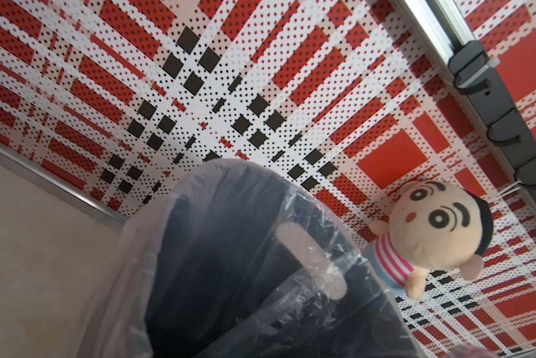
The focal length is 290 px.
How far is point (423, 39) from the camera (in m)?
0.294
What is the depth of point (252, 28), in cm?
31.6
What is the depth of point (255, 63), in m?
0.340
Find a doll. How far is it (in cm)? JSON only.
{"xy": [437, 235], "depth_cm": 35.8}
